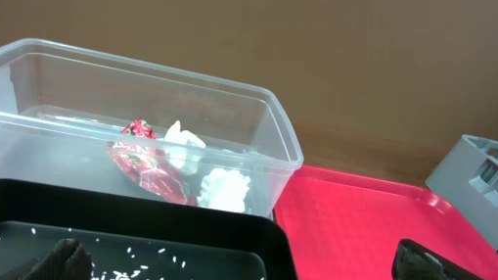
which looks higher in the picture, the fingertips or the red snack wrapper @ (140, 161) In the picture, the red snack wrapper @ (140, 161) appears higher than the fingertips.
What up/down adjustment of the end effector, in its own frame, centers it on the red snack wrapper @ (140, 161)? It's 5.8 cm down.
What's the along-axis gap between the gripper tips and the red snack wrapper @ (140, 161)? Estimated 16.2 cm.
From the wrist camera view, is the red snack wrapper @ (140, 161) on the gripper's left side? yes
